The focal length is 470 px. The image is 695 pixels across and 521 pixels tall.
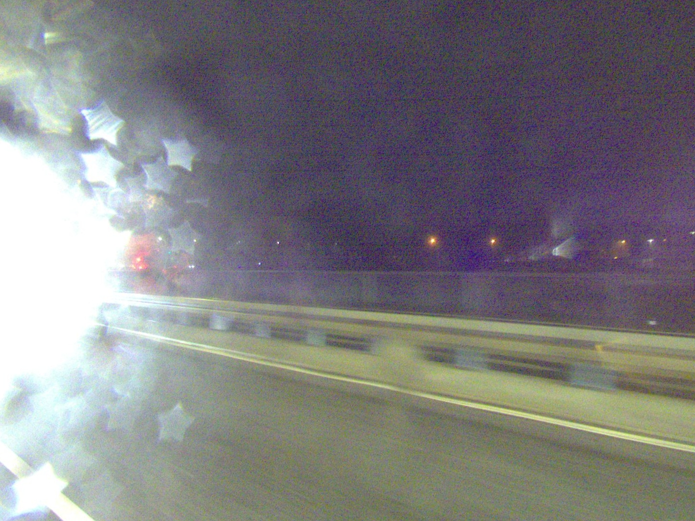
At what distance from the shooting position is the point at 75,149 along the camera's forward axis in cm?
263

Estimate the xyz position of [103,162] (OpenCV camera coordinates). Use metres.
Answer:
(-1.48, -0.58, 2.78)

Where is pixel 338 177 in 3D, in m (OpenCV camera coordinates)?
(-0.04, -0.35, 2.09)

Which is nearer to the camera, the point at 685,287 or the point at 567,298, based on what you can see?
the point at 685,287

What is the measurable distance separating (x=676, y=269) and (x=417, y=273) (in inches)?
162

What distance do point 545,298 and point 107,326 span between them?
9.56 m

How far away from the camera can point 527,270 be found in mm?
8098

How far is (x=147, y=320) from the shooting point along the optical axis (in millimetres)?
11183

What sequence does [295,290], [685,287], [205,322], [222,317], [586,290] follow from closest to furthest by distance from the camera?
[685,287]
[586,290]
[222,317]
[205,322]
[295,290]

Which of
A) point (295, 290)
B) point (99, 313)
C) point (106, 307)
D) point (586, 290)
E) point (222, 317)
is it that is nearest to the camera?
point (586, 290)

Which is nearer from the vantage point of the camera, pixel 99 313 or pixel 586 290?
pixel 586 290

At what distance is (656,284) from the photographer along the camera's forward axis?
7.13 meters

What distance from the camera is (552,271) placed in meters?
8.02

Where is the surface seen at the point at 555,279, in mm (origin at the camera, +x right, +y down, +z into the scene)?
(3350, 295, 7911)

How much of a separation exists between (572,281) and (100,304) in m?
12.6

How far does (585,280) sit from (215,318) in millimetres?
7642

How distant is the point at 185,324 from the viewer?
10182 mm

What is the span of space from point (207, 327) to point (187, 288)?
618cm

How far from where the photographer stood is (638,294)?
24.0ft

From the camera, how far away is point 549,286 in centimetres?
804

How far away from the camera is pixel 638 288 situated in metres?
7.28

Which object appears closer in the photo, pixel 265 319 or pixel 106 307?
pixel 265 319

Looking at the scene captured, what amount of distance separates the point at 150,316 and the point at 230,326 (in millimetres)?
3889
